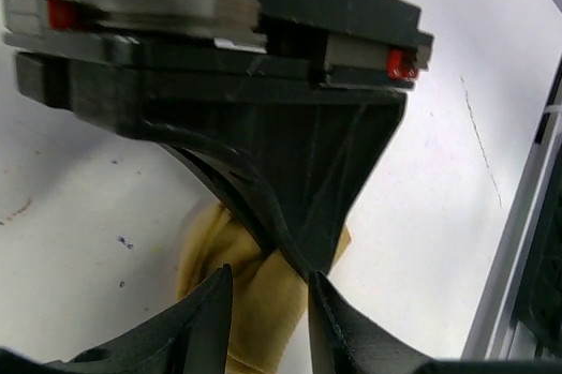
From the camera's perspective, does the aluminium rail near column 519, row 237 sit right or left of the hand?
Right

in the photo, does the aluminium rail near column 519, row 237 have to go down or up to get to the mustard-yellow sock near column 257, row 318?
Down

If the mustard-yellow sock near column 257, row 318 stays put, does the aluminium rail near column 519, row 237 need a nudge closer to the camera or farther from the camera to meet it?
Closer

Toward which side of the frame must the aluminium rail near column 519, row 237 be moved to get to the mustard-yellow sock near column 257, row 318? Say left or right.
Left

